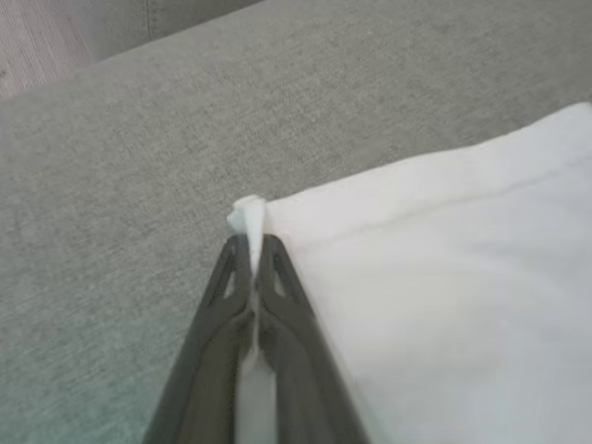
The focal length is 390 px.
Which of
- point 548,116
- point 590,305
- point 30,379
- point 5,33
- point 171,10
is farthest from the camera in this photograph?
point 5,33

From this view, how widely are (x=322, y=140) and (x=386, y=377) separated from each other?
0.240 ft

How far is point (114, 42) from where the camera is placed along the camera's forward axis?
0.308m

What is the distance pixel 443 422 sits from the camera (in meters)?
0.098

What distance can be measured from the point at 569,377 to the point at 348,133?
0.090m

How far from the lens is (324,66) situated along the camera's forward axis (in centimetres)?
14.8

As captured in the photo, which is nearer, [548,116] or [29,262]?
[29,262]

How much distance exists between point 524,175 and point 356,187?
53mm

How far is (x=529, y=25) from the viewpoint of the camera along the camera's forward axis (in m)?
0.167

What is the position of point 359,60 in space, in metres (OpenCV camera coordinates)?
(0.024, -0.061, 0.150)

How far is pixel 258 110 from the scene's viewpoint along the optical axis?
5.34 inches

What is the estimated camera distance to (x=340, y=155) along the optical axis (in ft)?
0.421

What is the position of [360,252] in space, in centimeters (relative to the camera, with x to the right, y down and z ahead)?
(1.8, 0.8, 11.4)

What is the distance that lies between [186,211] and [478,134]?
9.9 cm

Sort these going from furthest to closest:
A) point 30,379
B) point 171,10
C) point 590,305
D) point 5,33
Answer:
point 5,33 → point 171,10 → point 590,305 → point 30,379

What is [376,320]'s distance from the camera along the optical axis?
0.347 feet

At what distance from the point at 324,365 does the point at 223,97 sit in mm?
103

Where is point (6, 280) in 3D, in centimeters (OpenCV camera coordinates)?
(-8.1, 1.7, 10.1)

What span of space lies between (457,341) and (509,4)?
15.0 cm

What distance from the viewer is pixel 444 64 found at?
15.1 cm

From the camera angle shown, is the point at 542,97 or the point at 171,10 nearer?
the point at 542,97

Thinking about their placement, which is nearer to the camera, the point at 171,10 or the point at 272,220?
the point at 272,220

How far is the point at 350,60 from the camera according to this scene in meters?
0.150
